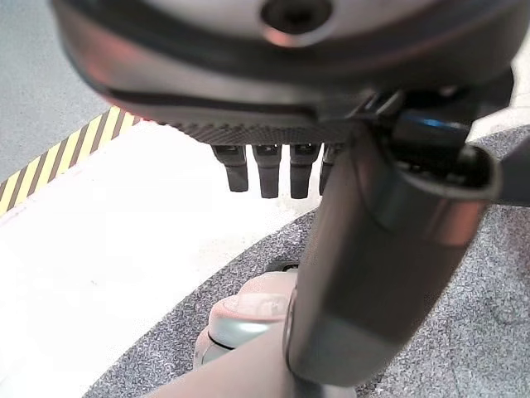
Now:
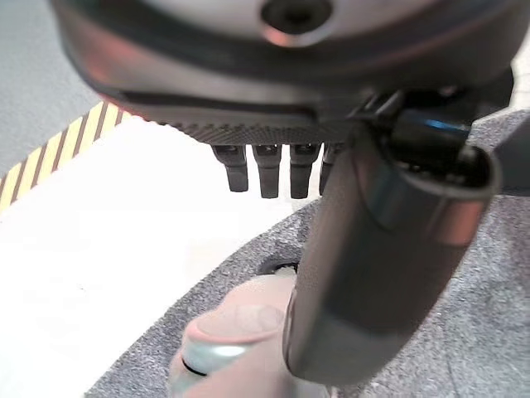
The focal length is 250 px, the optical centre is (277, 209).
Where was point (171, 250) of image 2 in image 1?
[182, 248]
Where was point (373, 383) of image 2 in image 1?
[377, 389]
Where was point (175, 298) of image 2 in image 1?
[183, 294]
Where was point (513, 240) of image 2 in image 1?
[519, 250]
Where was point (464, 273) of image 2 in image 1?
[470, 282]
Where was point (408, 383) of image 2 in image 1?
[413, 390]
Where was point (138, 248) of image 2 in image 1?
[151, 244]
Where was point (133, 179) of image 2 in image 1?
[149, 178]
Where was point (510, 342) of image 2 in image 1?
[516, 353]
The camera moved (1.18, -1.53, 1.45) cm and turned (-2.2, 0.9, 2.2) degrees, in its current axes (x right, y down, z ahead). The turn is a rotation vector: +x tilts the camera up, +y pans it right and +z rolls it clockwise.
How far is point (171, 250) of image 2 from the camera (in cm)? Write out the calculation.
Match in image 1: (182, 248)
Lens distortion: small
With the camera's turn undone = (182, 248) rotated by (2.2, -0.9, -2.2) degrees = (179, 242)
Disparity in x = 179 - 171 = 8 px, too small to triangulate
Depth by eye ≈ 52.4 cm
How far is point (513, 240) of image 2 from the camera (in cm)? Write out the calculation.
Match in image 1: (519, 250)
Lens distortion: small
With the camera's turn undone = (519, 250) rotated by (2.2, -0.9, -2.2) degrees = (512, 231)
Disparity in y = 231 - 240 = -9 px, too small to triangulate
Depth by eye ≈ 46.6 cm
